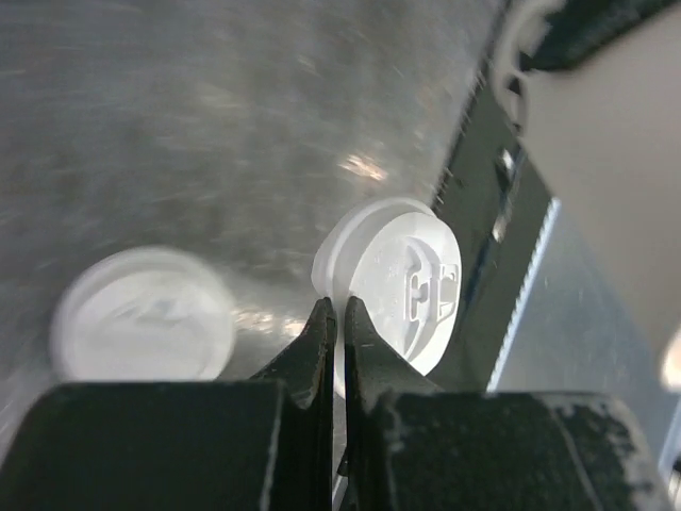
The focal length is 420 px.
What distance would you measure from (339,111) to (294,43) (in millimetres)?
48

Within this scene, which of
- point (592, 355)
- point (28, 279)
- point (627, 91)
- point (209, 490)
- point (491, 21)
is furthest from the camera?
point (592, 355)

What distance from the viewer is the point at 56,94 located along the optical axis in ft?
0.659

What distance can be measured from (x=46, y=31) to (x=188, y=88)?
6.6cm

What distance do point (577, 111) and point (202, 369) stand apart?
21.4 cm

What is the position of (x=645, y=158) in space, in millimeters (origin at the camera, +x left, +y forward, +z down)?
(-64, 89, -21)

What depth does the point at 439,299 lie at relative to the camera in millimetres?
182

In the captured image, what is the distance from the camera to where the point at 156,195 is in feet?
0.745

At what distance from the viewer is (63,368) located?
0.219 metres

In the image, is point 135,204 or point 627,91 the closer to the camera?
point 627,91

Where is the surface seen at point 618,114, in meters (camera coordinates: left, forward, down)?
(-0.061, 0.092, -0.032)

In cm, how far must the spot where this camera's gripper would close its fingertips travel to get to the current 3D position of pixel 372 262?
2.0

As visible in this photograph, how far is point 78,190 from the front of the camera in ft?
0.690

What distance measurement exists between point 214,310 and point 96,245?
70 mm

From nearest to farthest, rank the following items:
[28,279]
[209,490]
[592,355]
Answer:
[209,490]
[28,279]
[592,355]

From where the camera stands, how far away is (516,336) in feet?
1.214

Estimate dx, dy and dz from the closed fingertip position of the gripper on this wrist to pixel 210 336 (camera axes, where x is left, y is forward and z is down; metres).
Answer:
(0.074, 0.081, 0.026)

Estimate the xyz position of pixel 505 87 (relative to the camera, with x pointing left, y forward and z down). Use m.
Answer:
(-0.052, 0.134, -0.055)

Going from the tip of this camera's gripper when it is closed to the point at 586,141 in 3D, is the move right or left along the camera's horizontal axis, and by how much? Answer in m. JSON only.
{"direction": "right", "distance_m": 0.060}

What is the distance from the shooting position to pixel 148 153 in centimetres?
22.2

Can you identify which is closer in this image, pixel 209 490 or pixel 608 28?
pixel 209 490

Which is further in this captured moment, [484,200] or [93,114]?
[484,200]

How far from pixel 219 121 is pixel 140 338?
0.126 meters

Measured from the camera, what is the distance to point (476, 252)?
0.334 metres

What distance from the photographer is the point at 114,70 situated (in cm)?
21.0

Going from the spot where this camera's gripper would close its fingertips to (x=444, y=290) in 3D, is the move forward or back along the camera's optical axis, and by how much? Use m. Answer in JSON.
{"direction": "forward", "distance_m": 0.033}
